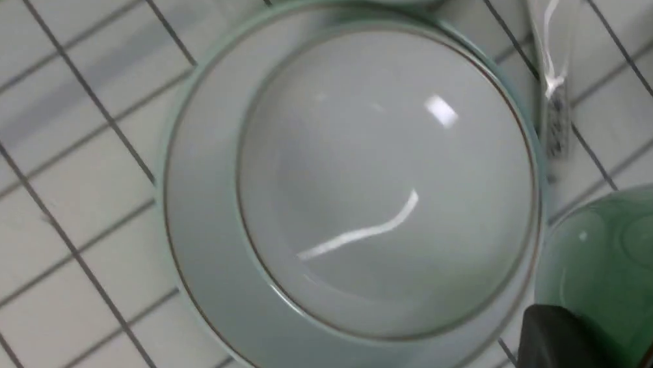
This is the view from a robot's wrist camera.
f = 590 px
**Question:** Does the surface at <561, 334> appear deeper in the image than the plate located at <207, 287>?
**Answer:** No

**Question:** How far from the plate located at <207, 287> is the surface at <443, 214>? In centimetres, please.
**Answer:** ~11.3 centimetres

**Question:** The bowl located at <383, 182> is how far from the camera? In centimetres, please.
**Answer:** 27.7 centimetres or so.

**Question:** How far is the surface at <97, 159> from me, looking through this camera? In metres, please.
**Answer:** It's about 0.273 metres away.

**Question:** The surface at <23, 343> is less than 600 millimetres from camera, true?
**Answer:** Yes

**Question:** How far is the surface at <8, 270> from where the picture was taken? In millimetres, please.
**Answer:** Roughly 264 millimetres.

